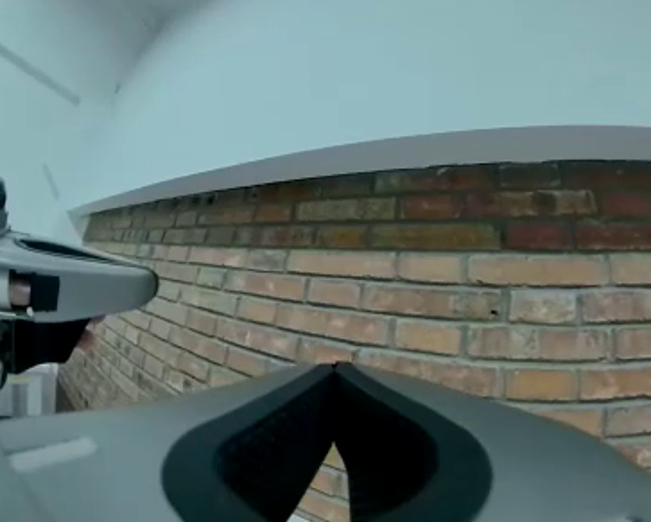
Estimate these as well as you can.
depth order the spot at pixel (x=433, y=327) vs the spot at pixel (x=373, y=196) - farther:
the spot at pixel (x=373, y=196)
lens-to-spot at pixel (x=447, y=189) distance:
46.2 centimetres
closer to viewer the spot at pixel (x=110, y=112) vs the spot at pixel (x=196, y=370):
the spot at pixel (x=196, y=370)
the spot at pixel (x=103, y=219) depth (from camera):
122.3 centimetres
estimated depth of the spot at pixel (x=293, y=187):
63.3 centimetres
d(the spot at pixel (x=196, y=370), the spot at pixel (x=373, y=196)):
60.2 centimetres
